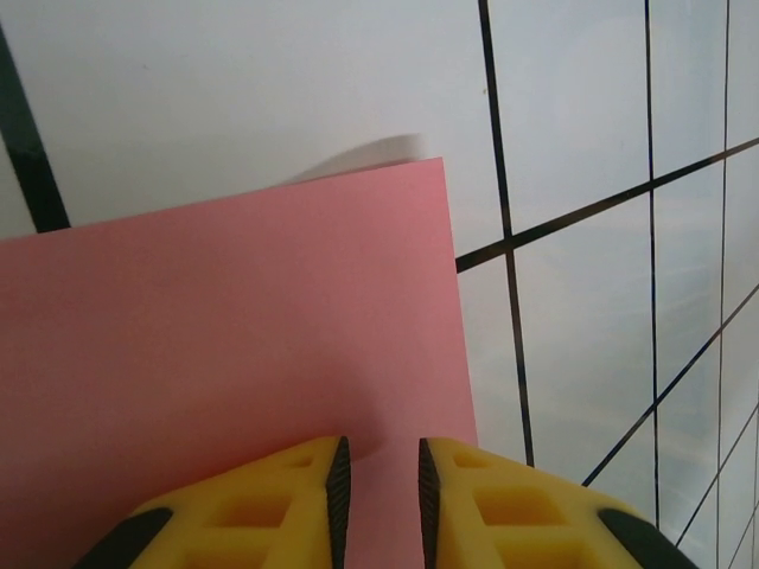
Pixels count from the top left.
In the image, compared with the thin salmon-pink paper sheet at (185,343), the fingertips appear lower.
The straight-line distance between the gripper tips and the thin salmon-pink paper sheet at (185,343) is 2 inches.
